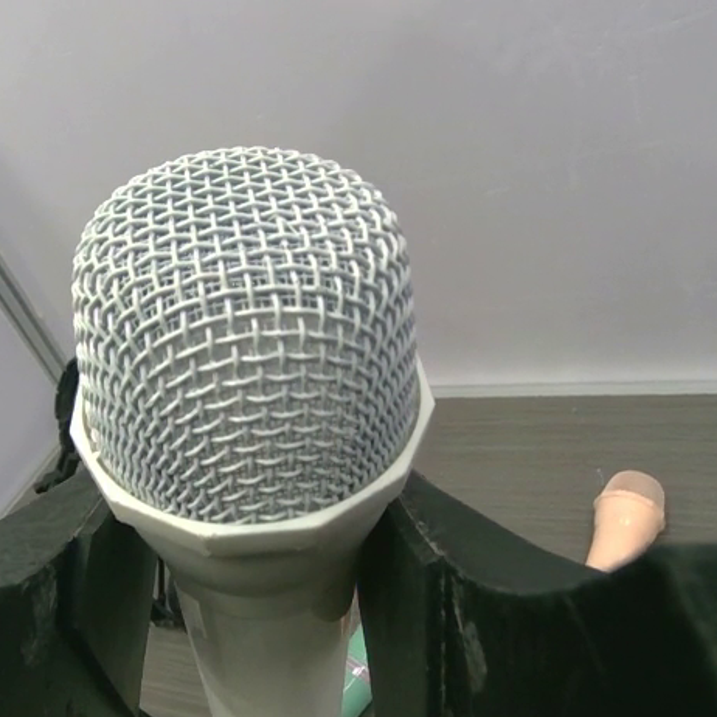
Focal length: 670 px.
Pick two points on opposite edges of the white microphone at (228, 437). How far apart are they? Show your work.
True size ≈ 4.8 cm
Edges: (73, 437), (421, 437)
Apparent size = 421 − 73 = 348 px
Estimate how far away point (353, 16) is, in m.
0.565
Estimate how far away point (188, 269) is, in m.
0.075
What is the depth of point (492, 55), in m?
0.542
